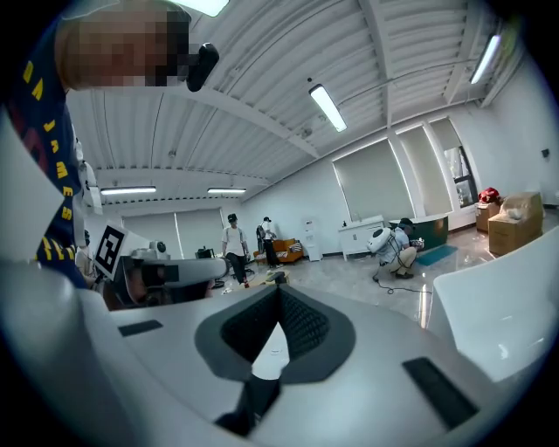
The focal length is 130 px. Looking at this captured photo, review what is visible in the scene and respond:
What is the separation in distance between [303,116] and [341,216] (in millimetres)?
2512

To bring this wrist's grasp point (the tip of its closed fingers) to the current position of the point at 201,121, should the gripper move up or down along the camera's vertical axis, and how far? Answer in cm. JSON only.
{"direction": "up", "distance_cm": 149.6}

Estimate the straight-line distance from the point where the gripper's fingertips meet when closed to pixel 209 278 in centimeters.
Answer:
8.3

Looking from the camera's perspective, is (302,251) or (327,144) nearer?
(327,144)

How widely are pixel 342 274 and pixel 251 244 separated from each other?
3.933 meters

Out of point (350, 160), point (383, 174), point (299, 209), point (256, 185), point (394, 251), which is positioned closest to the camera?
point (394, 251)

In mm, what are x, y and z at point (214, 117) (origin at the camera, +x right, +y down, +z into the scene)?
(-948, -1497, 1505)

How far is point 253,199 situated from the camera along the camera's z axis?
521.0cm

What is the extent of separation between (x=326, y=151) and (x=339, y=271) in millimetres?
2935

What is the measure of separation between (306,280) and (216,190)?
3108 millimetres

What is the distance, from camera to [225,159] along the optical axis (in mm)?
2655

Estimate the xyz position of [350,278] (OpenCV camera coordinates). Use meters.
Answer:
(1.236, 1.010, 2.015)

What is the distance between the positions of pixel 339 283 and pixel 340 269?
23.18 inches

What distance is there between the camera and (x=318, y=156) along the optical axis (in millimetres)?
3287

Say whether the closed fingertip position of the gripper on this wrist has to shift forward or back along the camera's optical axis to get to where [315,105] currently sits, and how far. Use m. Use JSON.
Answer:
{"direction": "forward", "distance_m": 1.623}

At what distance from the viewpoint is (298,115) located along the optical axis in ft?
6.330

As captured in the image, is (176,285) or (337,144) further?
(337,144)

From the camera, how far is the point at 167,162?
6.533ft

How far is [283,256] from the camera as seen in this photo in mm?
3802

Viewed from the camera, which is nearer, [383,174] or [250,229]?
[383,174]

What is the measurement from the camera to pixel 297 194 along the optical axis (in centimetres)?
403.4

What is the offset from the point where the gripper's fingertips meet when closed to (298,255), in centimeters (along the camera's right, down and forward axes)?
(58.1, 103.2, 383.0)

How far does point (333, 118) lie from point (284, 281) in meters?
2.360

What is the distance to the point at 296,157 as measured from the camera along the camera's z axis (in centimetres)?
346.0

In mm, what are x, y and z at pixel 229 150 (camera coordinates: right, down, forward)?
(-1026, -1421, 2400)

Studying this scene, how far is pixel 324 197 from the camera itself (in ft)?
11.620

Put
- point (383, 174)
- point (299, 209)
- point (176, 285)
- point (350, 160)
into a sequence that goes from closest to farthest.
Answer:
point (176, 285), point (383, 174), point (350, 160), point (299, 209)
